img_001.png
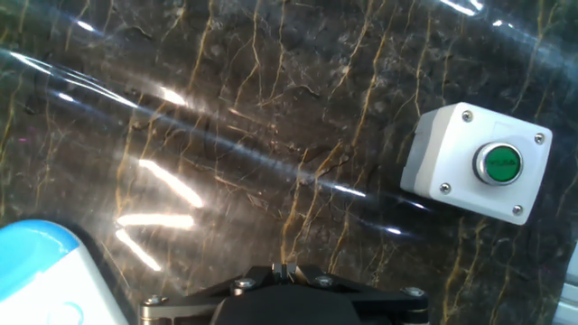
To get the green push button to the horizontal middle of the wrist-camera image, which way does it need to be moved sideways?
Left
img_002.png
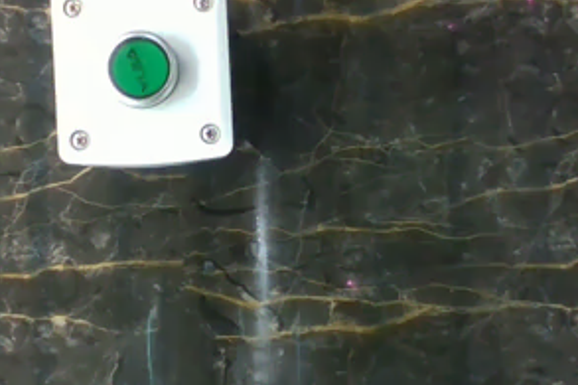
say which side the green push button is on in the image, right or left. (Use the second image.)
Left
